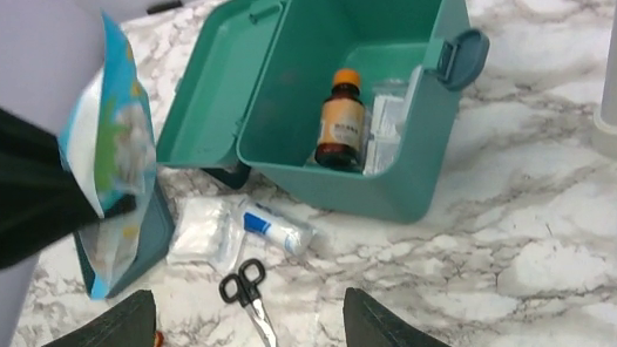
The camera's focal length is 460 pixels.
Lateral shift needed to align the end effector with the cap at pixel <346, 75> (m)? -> right by 0.092
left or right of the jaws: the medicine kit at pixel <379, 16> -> right
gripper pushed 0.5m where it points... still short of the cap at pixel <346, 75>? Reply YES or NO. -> NO
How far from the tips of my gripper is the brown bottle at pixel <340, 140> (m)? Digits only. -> 0.336
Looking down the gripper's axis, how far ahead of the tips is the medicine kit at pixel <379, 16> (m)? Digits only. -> 0.415
